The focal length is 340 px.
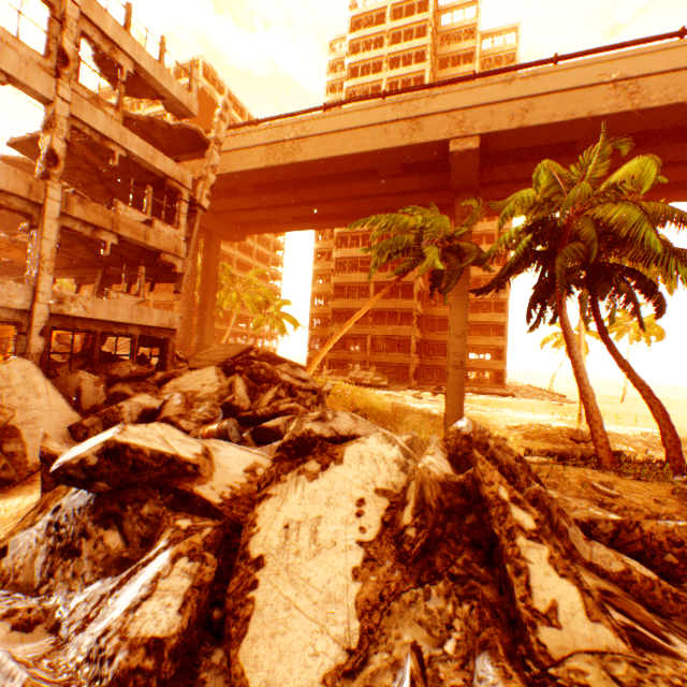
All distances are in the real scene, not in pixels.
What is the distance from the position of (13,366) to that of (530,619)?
11.2m

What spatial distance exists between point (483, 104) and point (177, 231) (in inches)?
698

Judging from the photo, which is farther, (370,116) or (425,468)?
(370,116)

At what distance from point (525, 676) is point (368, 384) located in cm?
3227

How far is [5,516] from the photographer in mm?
5020

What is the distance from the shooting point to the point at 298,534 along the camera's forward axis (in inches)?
124

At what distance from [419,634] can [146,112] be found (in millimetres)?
65891

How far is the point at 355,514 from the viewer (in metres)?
3.19

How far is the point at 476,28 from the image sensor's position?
42.0 meters

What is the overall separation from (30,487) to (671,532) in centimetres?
921

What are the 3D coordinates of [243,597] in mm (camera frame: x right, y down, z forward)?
(-812, 2054, 2779)

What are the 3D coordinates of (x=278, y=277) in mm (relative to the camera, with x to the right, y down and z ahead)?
(-12797, -13009, 67688)

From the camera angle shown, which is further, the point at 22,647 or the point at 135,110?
the point at 135,110

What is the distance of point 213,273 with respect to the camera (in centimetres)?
3416

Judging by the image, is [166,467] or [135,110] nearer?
[166,467]

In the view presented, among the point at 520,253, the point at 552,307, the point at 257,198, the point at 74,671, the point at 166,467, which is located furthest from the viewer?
the point at 257,198

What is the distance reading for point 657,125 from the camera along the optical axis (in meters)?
17.9

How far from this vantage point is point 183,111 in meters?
14.5

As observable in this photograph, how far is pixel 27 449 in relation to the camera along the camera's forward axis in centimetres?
697

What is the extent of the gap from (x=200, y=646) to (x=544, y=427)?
2335cm

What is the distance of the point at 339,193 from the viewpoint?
2747 centimetres

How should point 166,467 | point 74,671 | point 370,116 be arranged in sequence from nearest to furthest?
1. point 74,671
2. point 166,467
3. point 370,116

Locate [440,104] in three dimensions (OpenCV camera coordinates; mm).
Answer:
(5639, -13863, 19938)
